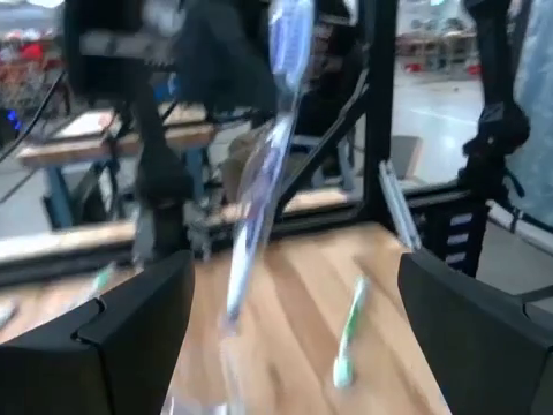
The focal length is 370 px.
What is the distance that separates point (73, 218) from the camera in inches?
66.96

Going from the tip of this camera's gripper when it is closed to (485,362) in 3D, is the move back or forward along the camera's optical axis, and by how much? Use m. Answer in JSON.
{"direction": "back", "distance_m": 0.037}

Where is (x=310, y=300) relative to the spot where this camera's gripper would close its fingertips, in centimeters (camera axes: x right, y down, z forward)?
(3.8, 10.3, 38.9)

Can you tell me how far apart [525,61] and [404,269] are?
2906 millimetres

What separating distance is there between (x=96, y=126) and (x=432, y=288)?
6.870 feet

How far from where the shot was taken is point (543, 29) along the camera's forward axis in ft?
7.251

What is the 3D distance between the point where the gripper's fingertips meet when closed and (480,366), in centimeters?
5.0

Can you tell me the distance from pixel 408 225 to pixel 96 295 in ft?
1.637

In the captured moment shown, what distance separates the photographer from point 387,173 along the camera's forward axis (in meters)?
0.648

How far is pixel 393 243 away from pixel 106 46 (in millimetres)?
526

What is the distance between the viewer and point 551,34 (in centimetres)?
215.4

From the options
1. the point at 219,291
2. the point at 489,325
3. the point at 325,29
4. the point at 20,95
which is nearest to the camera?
the point at 489,325

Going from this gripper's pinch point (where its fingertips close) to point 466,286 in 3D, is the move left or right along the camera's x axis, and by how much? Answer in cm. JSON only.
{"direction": "right", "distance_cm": 3.5}

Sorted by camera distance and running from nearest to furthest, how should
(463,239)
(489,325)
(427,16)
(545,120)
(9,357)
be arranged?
1. (9,357)
2. (489,325)
3. (463,239)
4. (545,120)
5. (427,16)

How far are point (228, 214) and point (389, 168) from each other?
12.07 inches

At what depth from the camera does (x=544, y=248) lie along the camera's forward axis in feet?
7.471

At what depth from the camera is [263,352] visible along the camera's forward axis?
0.418m

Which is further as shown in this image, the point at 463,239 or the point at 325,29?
the point at 463,239

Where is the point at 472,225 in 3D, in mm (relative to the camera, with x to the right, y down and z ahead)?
(387, 35, 744)

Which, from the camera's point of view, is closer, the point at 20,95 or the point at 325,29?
the point at 325,29

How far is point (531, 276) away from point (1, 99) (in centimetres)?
531.5

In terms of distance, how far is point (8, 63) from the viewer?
4.122m

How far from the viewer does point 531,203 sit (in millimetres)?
2415

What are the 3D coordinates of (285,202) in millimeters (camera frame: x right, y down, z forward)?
(14, -9, 643)

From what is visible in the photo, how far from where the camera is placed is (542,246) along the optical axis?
2.310 meters

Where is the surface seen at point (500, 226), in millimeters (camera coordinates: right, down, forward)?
(1562, 133, 2632)

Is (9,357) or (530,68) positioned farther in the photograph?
(530,68)
